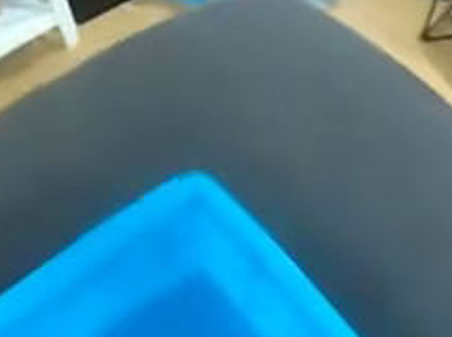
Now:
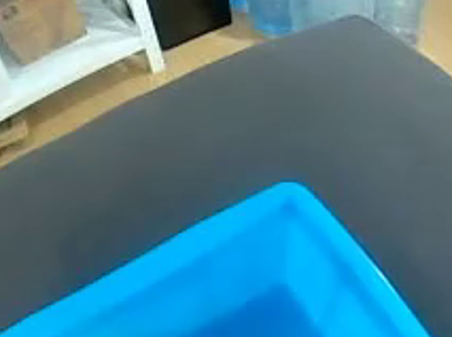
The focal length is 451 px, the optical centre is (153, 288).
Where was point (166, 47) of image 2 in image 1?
[81, 21]
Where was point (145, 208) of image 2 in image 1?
[58, 202]
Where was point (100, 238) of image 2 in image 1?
[16, 236]
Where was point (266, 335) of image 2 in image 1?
[187, 323]
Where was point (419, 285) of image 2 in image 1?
[340, 258]
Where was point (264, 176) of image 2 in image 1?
[177, 162]
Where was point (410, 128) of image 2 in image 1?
[326, 98]
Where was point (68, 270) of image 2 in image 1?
out of view
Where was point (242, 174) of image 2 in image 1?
[154, 158]
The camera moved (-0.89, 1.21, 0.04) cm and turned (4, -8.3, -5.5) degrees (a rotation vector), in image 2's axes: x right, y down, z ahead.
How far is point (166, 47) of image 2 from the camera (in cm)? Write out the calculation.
In image 1: (81, 21)
Lens distortion: too large to triangulate
Depth ≈ 145.4 cm
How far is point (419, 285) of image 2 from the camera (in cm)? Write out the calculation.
In image 1: (340, 258)
Lens distortion: too large to triangulate
Depth ≈ 20.9 cm
